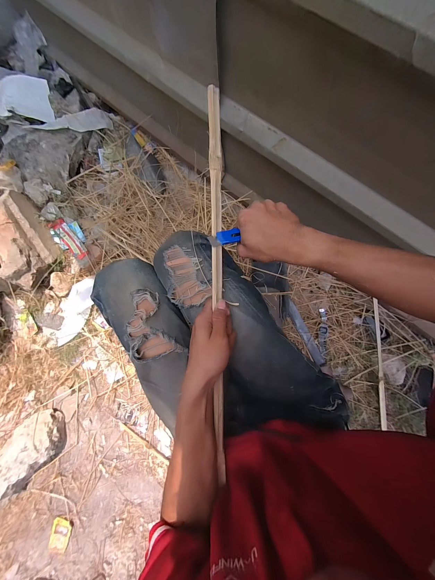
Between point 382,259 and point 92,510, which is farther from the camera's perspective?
point 92,510

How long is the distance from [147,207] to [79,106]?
559 millimetres

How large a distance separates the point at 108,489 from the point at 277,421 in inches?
31.66

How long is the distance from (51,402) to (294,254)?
1.024 metres

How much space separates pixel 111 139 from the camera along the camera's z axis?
0.901 meters

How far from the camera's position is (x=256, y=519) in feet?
0.783

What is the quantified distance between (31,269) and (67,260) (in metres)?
0.120

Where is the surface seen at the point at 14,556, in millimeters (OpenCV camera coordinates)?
(-698, 916, 717)

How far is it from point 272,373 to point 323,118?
50.1 cm

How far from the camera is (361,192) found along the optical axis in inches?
18.27

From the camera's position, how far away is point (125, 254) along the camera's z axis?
2.685 ft

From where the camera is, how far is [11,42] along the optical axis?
0.942 meters

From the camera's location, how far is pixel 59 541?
72.0cm

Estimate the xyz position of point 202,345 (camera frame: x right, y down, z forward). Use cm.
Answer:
(-2.2, 8.0, 30.0)

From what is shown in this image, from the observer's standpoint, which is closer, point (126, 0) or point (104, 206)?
point (126, 0)

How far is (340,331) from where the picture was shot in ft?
2.379

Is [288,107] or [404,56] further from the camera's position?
[288,107]

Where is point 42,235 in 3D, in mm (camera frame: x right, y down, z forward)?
(-672, -211, 799)

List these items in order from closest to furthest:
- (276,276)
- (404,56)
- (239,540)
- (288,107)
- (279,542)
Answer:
(279,542) < (239,540) < (404,56) < (288,107) < (276,276)

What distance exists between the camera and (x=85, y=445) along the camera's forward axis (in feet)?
2.588

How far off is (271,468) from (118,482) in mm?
764

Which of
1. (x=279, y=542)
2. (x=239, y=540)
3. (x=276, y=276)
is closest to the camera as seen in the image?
(x=279, y=542)

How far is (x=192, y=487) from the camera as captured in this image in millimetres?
298
